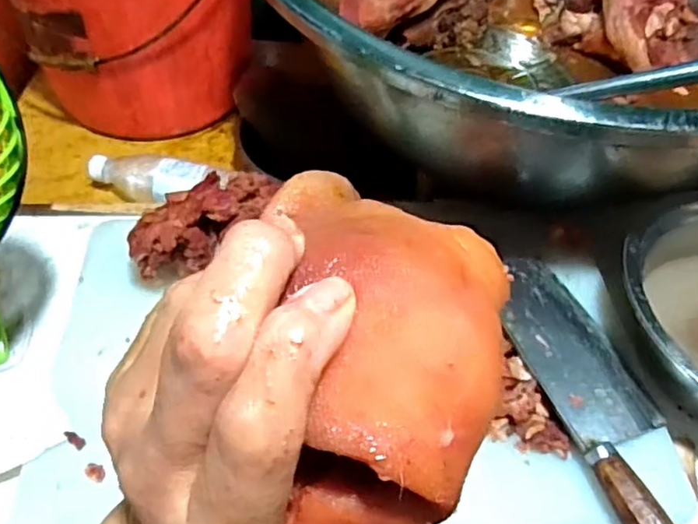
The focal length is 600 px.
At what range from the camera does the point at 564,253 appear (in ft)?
1.911

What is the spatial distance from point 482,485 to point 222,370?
0.365 m

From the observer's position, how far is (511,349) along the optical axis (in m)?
0.490

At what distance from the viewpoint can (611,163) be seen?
547 mm

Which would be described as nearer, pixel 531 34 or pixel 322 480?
pixel 322 480

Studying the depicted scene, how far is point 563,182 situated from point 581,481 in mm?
280

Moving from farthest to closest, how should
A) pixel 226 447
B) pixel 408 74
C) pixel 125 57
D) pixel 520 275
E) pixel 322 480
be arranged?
pixel 125 57 → pixel 520 275 → pixel 408 74 → pixel 322 480 → pixel 226 447

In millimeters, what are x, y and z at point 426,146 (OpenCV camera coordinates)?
(80, -117, 604)

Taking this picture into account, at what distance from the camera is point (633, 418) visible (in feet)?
1.535

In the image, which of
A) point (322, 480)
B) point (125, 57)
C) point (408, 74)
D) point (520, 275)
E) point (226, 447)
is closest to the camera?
point (226, 447)

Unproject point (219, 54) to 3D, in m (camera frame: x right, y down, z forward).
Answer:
(-0.174, -0.281, 0.819)

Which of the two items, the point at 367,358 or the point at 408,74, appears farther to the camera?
the point at 408,74

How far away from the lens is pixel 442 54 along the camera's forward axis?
0.789m

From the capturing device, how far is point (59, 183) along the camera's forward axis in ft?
2.724

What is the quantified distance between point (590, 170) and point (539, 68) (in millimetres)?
266

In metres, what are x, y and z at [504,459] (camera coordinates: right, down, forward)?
(0.121, 0.153, 0.455)

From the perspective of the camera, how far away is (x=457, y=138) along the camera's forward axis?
0.585 metres

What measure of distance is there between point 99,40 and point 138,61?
5.5 cm

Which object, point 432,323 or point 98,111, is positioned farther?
point 98,111

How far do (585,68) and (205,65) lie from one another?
0.506 meters

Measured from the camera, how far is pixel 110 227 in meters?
0.617

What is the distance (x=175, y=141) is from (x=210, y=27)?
17.4cm

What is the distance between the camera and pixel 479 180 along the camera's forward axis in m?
0.610
